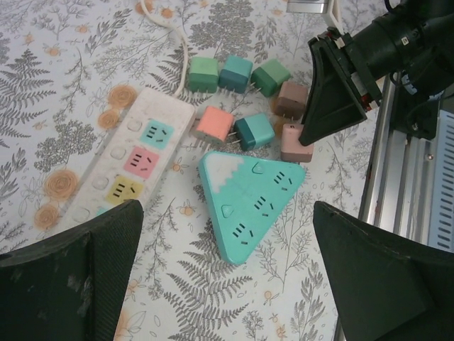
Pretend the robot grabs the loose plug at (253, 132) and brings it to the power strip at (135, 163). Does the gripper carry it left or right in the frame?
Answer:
left
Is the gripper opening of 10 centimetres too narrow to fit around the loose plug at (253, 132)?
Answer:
no
